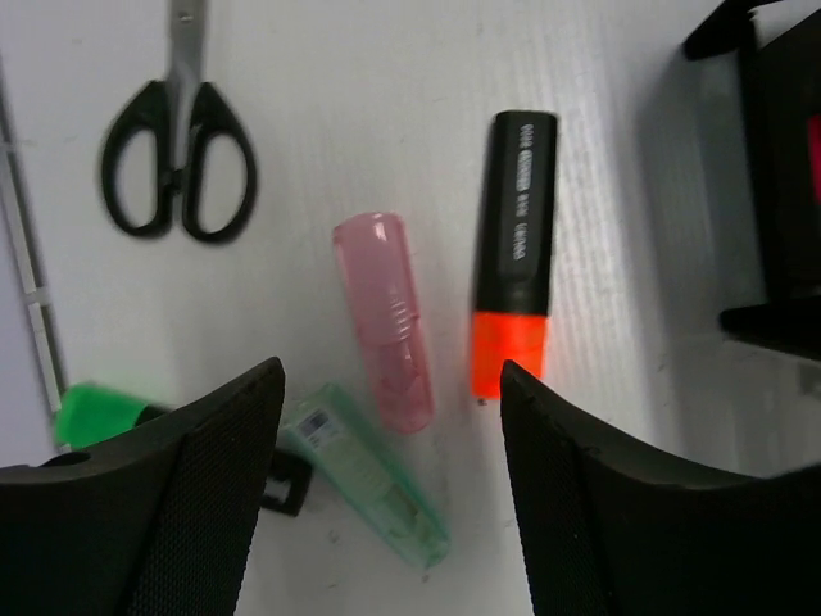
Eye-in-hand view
- I need to center on the green marker near (96, 413). Shift left or right?
= left
- In gripper-forward terms, how far away is the pink tube near (386, 322) from the tips, in centimeters?
= 3.8
- Would the tool's pointing direction hit within 2cm of the orange-capped black marker near (516, 245)? Reply YES or NO.
= NO
- distance camera the black organizer near (783, 193)
Measure in centimeters.
= 16.0
- Relative to where the hand is now, is the black organizer near (783, 193) left or right?
= right
- Figure out the distance from the fingertips to the mint tube near (366, 476). Measure in centimeters.
= 6.6
